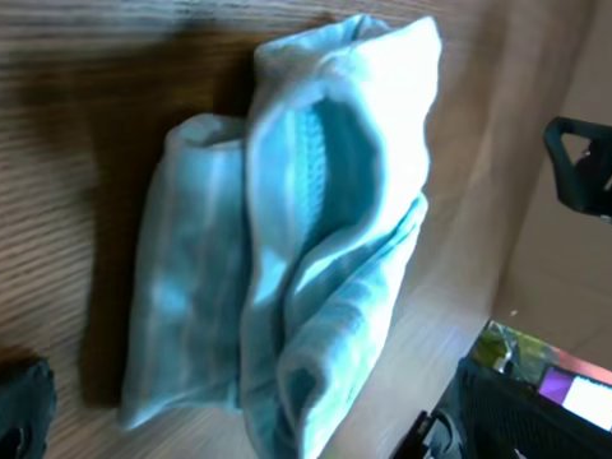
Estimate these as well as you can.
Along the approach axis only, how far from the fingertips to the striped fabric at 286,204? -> Estimated 18 mm.
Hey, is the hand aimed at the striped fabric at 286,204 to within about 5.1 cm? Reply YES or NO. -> YES
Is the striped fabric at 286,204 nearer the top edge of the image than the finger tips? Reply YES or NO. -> YES.
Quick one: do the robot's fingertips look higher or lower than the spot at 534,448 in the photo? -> The robot's fingertips are higher in the photo.
